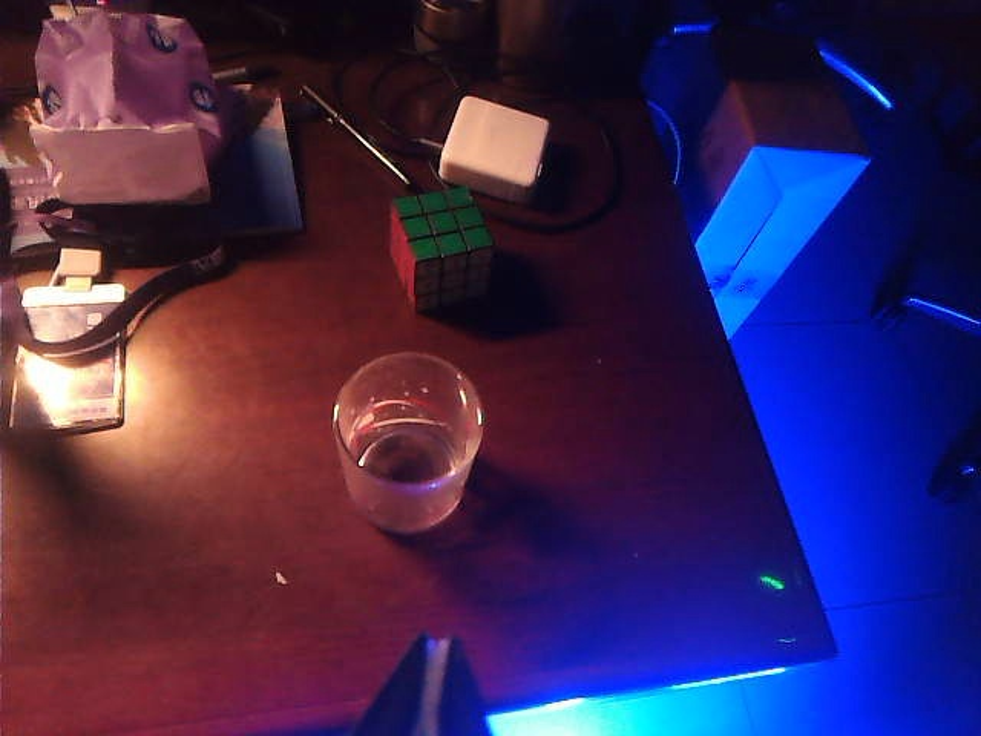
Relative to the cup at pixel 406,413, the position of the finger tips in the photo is lower.
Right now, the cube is 39.9 cm from the gripper tips.
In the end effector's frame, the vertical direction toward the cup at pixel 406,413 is down.
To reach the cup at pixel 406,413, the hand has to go left.
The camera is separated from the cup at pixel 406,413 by 44.1 cm.
